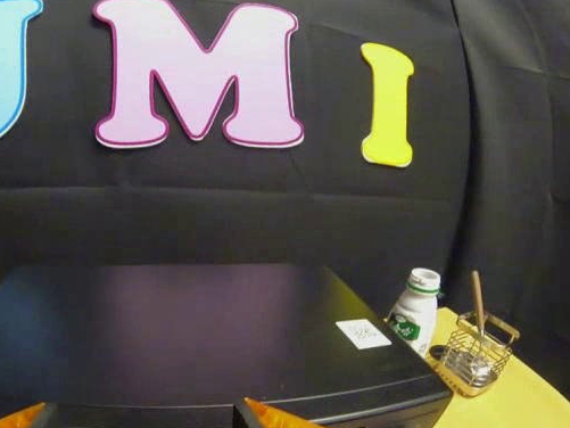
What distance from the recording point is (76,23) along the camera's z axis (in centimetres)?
47.6

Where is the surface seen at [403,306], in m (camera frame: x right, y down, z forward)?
(0.144, 0.114, 0.409)

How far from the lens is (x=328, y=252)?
0.766m

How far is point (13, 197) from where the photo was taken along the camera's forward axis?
466 millimetres

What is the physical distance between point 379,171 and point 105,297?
26.48 inches

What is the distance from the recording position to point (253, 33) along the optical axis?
0.623m

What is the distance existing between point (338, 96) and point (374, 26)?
26.8 cm

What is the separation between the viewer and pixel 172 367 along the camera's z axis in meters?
0.186

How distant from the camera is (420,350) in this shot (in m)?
0.402

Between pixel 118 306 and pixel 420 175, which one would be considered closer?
pixel 118 306

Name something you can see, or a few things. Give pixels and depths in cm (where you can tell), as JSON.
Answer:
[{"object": "black toaster oven", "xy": [164, 335], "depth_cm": 21.9}, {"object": "white bottle", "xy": [415, 307], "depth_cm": 39.7}, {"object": "small gold wire basket", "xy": [476, 356]}, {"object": "small white sticker", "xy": [362, 331], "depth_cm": 25.7}, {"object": "thin wooden stick", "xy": [479, 303]}]

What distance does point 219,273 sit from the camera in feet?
1.103

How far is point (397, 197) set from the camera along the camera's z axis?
84.3 centimetres

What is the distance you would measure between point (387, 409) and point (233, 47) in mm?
644

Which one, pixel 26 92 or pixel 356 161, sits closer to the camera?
pixel 26 92

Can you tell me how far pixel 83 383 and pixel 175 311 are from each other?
10.3cm

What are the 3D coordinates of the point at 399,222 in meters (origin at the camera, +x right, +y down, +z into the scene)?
(0.277, 0.016, 0.860)

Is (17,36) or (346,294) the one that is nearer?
(346,294)
